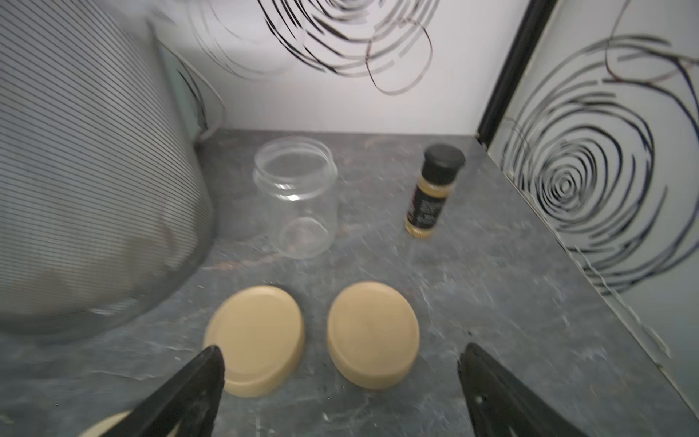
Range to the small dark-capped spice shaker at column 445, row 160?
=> 24.6 cm
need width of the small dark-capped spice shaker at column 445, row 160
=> 3.5 cm
